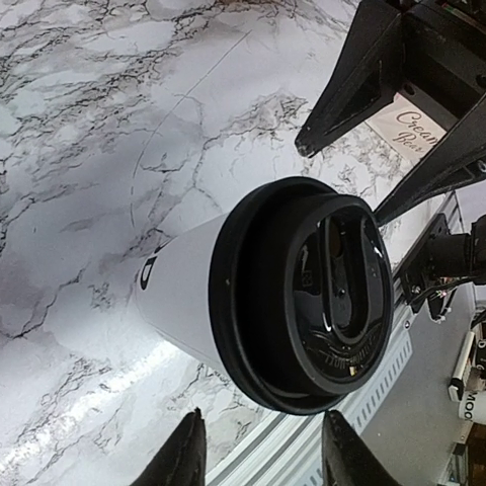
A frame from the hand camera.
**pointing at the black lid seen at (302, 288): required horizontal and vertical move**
1.1 centimeters right, then 3.5 centimeters up.

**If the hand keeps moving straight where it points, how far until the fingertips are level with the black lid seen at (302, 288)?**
Roughly 2.4 centimeters.

